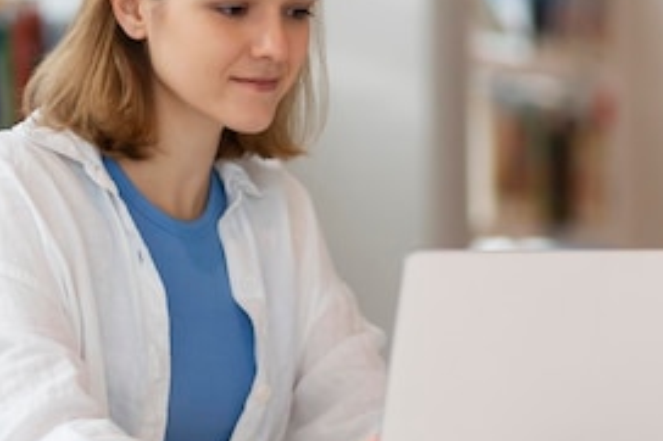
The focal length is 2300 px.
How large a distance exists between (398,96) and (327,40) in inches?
6.0

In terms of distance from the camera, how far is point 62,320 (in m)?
2.09

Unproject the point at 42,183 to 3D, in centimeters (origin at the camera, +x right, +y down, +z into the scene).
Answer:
(-27, -3, 215)

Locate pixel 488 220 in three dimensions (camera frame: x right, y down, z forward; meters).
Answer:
(0.35, 0.00, 5.07)

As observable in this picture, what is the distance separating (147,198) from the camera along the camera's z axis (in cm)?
229

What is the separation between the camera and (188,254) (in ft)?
7.41

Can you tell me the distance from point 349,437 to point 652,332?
768 millimetres

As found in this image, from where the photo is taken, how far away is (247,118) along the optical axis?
230cm

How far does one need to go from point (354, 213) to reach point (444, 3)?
375 millimetres

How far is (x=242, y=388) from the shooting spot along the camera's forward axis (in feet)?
7.41

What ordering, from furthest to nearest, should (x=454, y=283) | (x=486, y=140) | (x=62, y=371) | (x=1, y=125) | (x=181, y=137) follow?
(x=486, y=140)
(x=1, y=125)
(x=181, y=137)
(x=62, y=371)
(x=454, y=283)

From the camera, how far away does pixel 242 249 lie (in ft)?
7.59

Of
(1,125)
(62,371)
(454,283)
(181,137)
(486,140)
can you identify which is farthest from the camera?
(486,140)

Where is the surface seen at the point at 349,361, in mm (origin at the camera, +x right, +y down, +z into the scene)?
(19, 145, 2368)

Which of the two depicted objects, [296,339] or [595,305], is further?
[296,339]

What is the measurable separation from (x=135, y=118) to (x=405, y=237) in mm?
1502

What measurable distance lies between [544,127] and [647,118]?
17.8 inches

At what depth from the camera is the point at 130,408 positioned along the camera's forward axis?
218 cm

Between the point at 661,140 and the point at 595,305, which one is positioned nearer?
the point at 595,305

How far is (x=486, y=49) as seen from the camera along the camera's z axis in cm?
508

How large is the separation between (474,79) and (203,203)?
268 centimetres

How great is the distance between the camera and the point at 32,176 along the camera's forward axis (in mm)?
2149

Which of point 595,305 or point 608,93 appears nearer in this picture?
point 595,305
